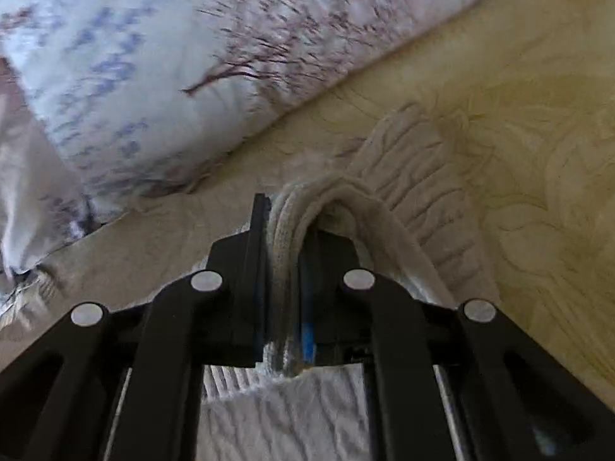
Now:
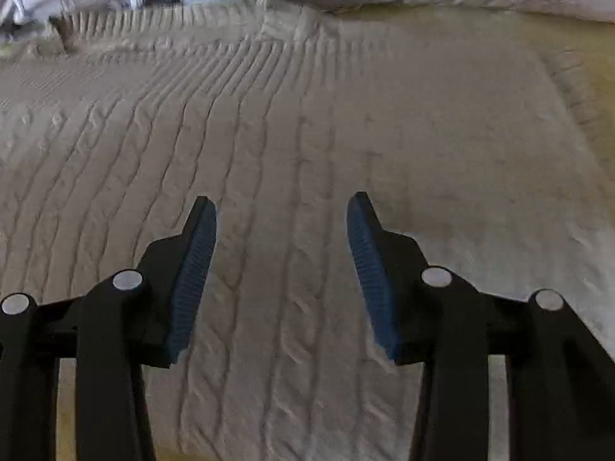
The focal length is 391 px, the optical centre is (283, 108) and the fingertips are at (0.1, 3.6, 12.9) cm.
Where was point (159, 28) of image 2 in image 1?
[101, 249]
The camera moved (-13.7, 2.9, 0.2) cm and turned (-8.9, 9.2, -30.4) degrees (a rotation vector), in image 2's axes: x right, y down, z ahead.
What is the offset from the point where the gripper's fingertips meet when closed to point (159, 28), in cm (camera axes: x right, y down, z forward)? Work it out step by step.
In image 1: (101, 249)
Lens distortion: too large to triangulate
Depth ≈ 26.4 cm
Right of the camera ≈ -8.8 cm
Down from the camera ≈ -5.7 cm
From the fingertips = (right, down, depth) − fingertips = (-8.8, -5.7, 26.4) − (0.1, 3.6, 12.9) = (-8.9, -9.3, 13.5) cm
Between the fingers? no
